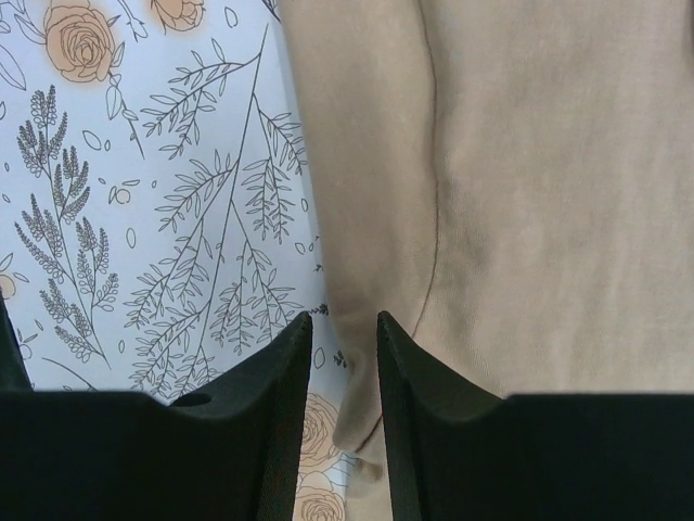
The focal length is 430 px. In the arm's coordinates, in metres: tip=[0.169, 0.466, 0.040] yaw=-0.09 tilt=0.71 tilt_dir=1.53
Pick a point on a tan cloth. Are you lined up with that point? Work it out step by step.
Tan cloth: pixel (502, 143)
Spot straight below the gripper: (345, 308)
Offset right in the picture ~ 0.056 m
Offset up in the picture ~ 0.061 m
Picture right, in the arm's axes = (cos(yaw), sin(yaw)) = (cos(-0.09), sin(-0.09)) = (0.996, -0.090)
Picture up, in the arm's axes = (-sin(yaw), cos(yaw)) = (0.090, 0.996)
Move = offset right * picture right + offset up * picture up = 0.056 * (0.996, -0.090) + 0.061 * (0.090, 0.996) = (0.061, 0.056) m
Goal = tip + move = (0.169, 0.466) + (0.061, 0.056) = (0.230, 0.522) m
Distance to move = sqrt(0.061**2 + 0.056**2) = 0.083 m
Lined up (within 0.02 m)? 0.083 >= 0.02, so no
